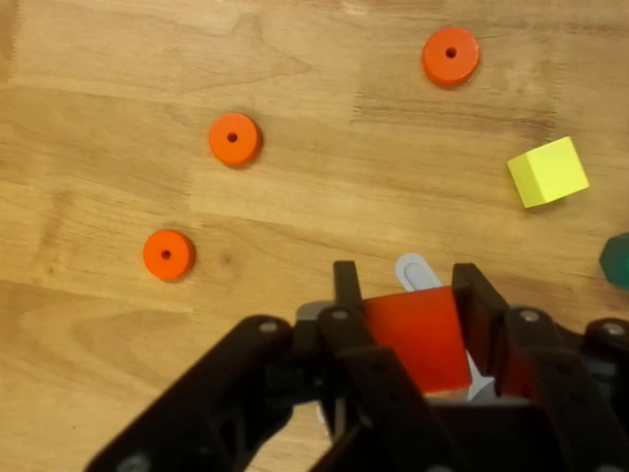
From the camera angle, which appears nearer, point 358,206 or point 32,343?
point 358,206

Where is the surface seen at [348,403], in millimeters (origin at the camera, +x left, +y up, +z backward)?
(-7, -34, -98)

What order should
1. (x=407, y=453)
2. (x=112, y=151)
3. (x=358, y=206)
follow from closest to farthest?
(x=407, y=453), (x=358, y=206), (x=112, y=151)

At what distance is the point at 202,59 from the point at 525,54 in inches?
8.88

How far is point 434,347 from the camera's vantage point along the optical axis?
5.77 inches

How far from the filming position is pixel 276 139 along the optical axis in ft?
1.136

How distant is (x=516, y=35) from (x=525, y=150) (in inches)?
3.04

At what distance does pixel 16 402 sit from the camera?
0.380 meters

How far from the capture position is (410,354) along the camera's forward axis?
0.477 feet

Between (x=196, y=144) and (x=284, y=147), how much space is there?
0.065m

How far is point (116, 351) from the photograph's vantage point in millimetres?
367

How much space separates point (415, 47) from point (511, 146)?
0.310ft

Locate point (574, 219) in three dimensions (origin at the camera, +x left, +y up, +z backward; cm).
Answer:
(-17.3, 1.1, -32.0)

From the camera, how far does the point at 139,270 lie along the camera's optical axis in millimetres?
363

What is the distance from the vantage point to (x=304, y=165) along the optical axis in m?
0.344

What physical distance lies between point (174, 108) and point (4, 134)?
14.0 cm

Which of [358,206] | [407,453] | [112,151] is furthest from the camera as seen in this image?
[112,151]

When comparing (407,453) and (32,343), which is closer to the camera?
(407,453)

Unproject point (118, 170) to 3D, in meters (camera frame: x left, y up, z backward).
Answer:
(0.148, 0.050, -0.364)

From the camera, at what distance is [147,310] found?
1.192ft

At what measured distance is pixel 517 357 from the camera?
10.8 centimetres

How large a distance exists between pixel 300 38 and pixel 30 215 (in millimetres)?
247

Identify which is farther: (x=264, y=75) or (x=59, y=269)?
(x=59, y=269)
